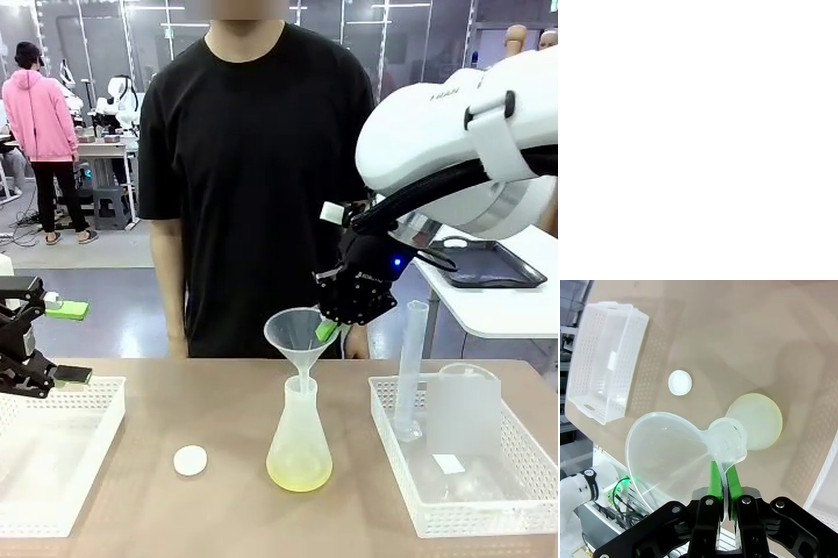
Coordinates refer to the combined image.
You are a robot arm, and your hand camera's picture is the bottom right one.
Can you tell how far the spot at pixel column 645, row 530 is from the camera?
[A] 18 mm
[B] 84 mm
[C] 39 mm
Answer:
B
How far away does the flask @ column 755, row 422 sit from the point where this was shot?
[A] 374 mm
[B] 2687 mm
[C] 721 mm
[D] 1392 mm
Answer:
A
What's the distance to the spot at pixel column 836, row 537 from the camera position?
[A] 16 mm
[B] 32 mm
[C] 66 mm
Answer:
C
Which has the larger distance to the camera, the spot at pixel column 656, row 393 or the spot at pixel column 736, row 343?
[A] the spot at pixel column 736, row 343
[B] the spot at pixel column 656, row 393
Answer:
B
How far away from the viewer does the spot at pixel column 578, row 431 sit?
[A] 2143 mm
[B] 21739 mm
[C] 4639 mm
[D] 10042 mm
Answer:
A
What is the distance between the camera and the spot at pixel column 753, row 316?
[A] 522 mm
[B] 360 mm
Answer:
B
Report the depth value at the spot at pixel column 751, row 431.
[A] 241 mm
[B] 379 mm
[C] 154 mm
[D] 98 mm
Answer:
B
